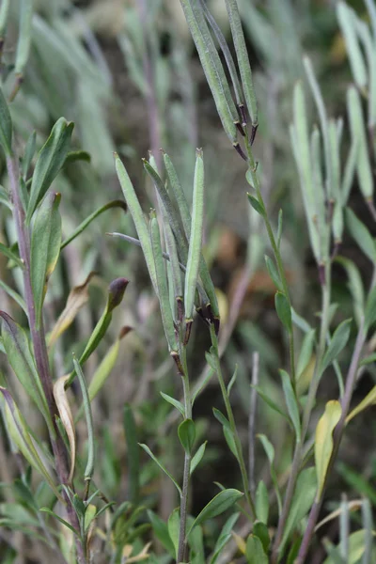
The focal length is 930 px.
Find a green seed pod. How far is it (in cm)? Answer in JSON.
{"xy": [305, 164], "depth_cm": 30.4}
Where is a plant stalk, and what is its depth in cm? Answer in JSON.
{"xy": [40, 342], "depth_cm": 25.4}
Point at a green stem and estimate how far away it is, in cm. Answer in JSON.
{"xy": [307, 409], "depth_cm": 27.8}
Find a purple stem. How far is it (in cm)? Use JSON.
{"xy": [336, 441], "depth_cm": 27.6}
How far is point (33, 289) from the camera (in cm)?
25.4
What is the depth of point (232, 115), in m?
0.239
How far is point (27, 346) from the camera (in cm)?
25.3
